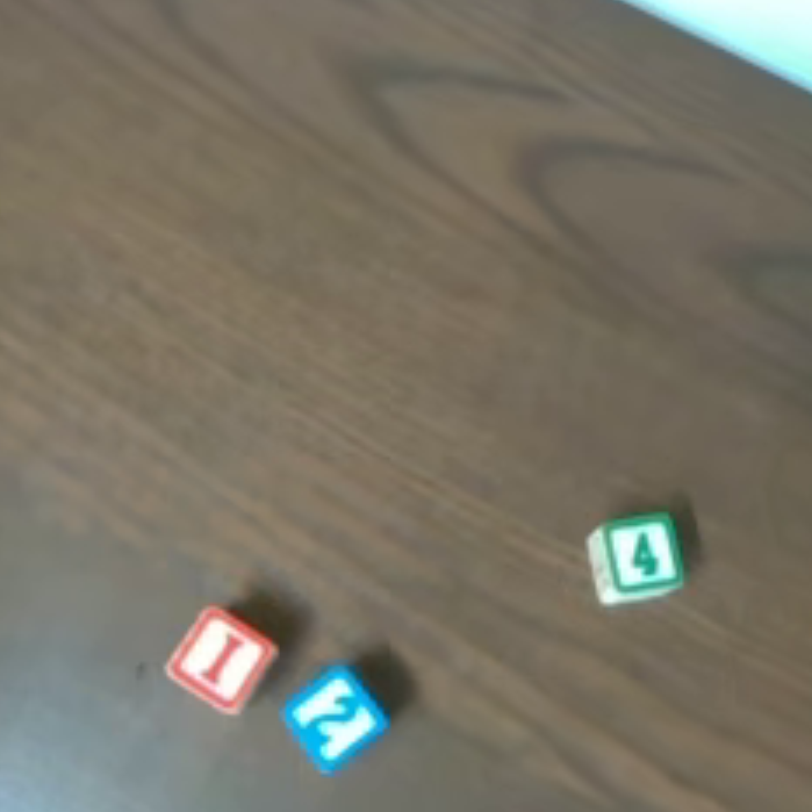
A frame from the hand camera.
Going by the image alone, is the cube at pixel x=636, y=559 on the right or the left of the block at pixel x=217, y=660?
Right
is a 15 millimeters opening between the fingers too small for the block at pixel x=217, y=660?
Yes
